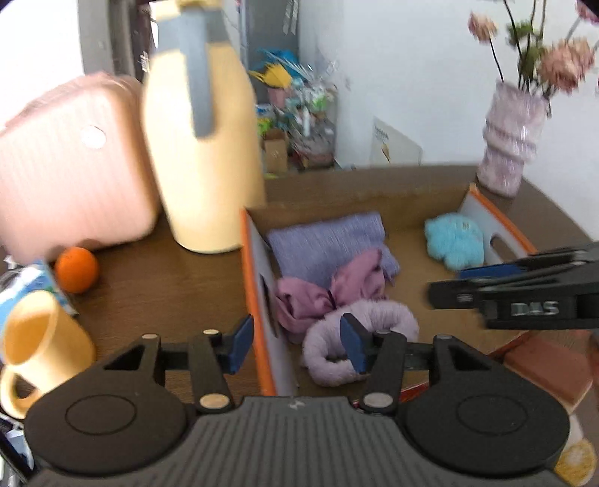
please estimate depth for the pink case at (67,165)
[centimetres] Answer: ~25.2 cm
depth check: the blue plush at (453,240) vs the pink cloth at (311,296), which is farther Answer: the blue plush
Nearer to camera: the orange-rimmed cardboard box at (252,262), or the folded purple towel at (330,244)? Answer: the orange-rimmed cardboard box
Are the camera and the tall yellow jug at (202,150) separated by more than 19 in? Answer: no
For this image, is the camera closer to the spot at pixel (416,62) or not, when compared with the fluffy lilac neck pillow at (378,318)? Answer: no
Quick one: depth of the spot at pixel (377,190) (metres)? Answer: ~0.471 m
